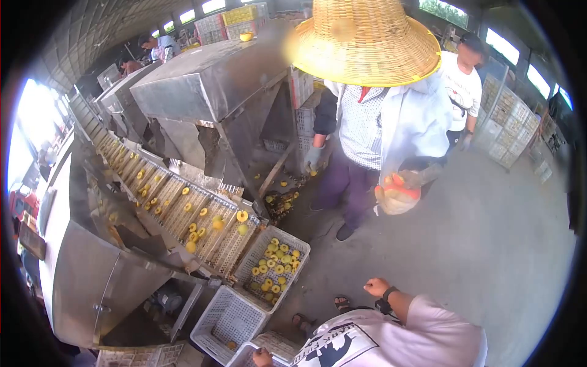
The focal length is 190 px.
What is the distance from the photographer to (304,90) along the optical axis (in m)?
1.26

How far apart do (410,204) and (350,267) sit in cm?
109.9

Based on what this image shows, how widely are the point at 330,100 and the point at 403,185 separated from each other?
59.4 cm

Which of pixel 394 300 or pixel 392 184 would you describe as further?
pixel 394 300

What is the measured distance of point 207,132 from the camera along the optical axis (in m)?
0.83

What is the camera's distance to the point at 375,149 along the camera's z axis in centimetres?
60.9

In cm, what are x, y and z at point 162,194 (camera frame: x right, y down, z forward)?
(-105.5, 8.3, 123.9)

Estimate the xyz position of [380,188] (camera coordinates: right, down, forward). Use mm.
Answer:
(205, 12, 412)

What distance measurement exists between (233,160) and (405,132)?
74.5 cm

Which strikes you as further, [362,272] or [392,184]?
[362,272]

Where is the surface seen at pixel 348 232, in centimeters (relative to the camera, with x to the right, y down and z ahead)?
(42.4, 37.2, 136.1)

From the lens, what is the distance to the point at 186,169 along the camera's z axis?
1.22m

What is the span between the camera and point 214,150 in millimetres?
953

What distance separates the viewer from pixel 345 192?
133.8 centimetres

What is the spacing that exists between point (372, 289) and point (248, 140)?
885 millimetres

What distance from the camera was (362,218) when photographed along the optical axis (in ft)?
4.10

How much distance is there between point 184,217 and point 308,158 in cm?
89.5

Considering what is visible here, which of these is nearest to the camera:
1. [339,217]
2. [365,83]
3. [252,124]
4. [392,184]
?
[365,83]

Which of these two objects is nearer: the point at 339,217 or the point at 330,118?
the point at 330,118

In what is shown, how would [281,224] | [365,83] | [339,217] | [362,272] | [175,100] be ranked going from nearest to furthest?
1. [365,83]
2. [175,100]
3. [362,272]
4. [339,217]
5. [281,224]

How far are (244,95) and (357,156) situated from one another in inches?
21.65

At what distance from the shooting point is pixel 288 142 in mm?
1441

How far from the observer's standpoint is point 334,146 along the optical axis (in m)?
1.37
